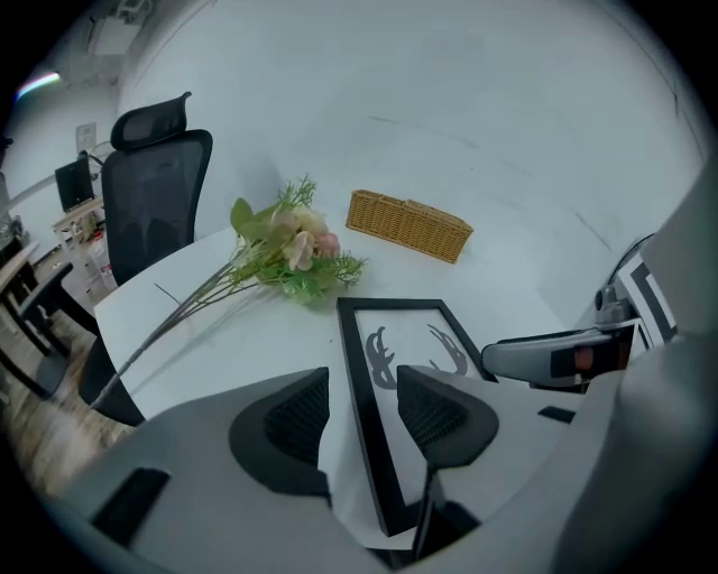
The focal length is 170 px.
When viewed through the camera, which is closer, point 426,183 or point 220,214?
point 426,183

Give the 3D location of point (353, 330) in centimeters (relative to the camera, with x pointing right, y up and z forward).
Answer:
(-0.6, -4.2, 15.5)

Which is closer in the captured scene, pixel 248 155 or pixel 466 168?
pixel 466 168

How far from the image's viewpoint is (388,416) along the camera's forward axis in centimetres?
10.4

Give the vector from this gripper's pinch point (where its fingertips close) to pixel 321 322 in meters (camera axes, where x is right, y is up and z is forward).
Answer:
(-0.048, 0.016, 0.057)

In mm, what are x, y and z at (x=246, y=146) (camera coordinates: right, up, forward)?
(-469, 573, 495)

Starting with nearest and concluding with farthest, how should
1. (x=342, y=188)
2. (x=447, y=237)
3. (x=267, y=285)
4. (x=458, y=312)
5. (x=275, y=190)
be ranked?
(x=267, y=285) < (x=458, y=312) < (x=447, y=237) < (x=342, y=188) < (x=275, y=190)

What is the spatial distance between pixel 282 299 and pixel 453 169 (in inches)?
20.80

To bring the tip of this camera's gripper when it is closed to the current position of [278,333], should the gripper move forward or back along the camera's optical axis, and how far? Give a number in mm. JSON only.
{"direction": "forward", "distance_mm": 35}

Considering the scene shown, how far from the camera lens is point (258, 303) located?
0.544 feet

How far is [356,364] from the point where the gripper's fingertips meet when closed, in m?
0.024

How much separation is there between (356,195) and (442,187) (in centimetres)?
26.2

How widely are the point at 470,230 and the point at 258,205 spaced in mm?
783

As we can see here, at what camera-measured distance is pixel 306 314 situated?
0.171m

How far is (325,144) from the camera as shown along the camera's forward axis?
0.440 metres

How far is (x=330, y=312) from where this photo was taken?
0.593ft

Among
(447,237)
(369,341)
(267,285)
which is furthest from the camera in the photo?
(447,237)

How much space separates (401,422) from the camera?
0.102 metres

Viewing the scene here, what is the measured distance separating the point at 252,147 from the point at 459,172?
751 millimetres

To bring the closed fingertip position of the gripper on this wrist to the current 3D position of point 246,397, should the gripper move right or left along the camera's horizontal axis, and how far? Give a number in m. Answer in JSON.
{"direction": "left", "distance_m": 0.052}

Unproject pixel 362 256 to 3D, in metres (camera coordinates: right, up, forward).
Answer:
(0.004, 0.054, 0.306)

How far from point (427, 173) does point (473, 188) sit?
140 millimetres

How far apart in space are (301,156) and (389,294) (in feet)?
1.880

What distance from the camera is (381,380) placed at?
0.125 m

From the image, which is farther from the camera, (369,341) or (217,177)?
(217,177)

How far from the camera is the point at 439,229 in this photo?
1.173 feet

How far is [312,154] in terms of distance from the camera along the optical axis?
467mm
